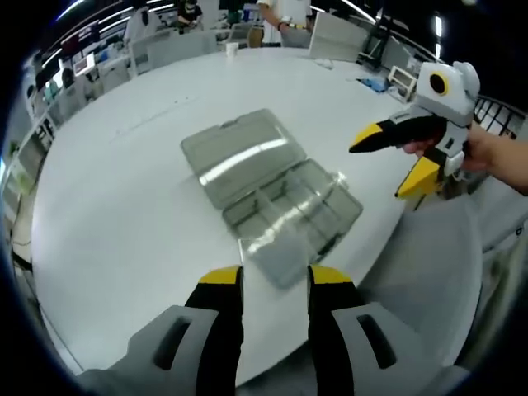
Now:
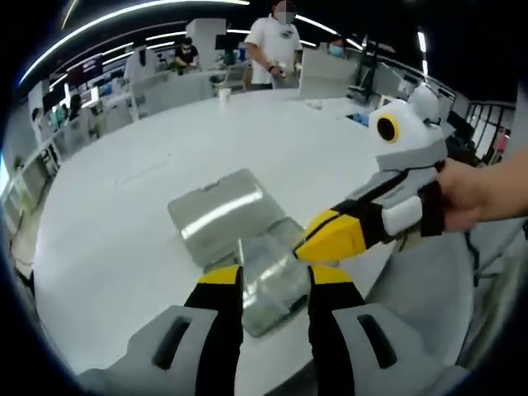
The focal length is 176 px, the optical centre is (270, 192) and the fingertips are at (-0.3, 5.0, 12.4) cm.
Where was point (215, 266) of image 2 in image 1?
[235, 207]
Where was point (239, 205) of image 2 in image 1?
[259, 146]
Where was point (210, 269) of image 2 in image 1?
[229, 212]
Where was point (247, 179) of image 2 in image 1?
[267, 119]
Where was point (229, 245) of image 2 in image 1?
[250, 185]
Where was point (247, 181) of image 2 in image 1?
[268, 121]
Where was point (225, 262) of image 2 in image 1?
[246, 202]
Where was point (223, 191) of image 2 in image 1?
[241, 130]
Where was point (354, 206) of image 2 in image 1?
[395, 128]
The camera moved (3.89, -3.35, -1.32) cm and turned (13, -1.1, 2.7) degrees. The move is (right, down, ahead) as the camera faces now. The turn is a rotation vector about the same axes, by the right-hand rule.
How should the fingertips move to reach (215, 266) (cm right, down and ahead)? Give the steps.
Same point in image 1: (235, 207)
Lens distortion: too large to triangulate
Depth by eye ≈ 22.0 cm
Right of the camera ≈ -7.6 cm
Down from the camera ≈ 10.2 cm
Offset = (right, down, depth) - fingertips = (-7.6, 10.2, 22.0) - (-0.3, 5.0, 12.4) = (-7.3, 5.2, 9.6) cm
If I closed now, would that point be between the fingertips? no
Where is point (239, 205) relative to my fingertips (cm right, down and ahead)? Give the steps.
Same point in image 1: (259, 146)
Lens distortion: small
Corrected for the turn = (259, 146) rotated by (-13, 1.1, -2.7) degrees = (262, 187)
Disparity in x = 262 - 239 = 23 px
Pixels from centre = 262 - 270 = -8 px
Depth = (focal length × move right - pixels from centre × move ahead) / disparity = (176 × 3.89 - (-8) × (-1.32)) / 23 = (684.64 - 10.56) / 23 = 674.08 / 23 = 29.3 cm
Right of the camera = (x - centre x) × depth / focal length = (239 - 270) × 29.3 / 176 = -5.2 cm
Down from the camera = (y - centre y) × depth / focal length = (205 - 192) × 29.3 / 176 = 2.2 cm
Offset = (right, down, depth) - fingertips = (-5.2, 2.2, 29.3) - (-0.3, 5.0, 12.4) = (-4.9, -2.8, 16.9) cm
If I closed now, would that point be between the fingertips? no
